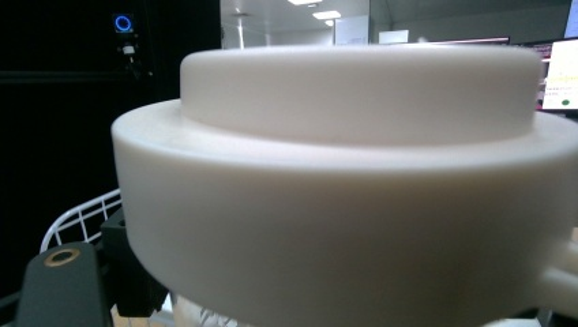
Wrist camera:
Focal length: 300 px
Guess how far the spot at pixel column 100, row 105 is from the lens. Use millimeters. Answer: I'd estimate 1159 millimeters.
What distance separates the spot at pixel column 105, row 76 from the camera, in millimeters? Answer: That's 1131 millimeters.
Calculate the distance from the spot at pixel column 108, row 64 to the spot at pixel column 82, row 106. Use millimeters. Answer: Just about 196 millimeters.
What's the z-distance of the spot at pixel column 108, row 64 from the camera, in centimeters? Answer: Maybe 115.3 centimeters.
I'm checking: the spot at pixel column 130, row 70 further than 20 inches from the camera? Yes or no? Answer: yes
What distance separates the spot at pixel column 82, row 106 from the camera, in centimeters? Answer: 109.6 centimeters from the camera.
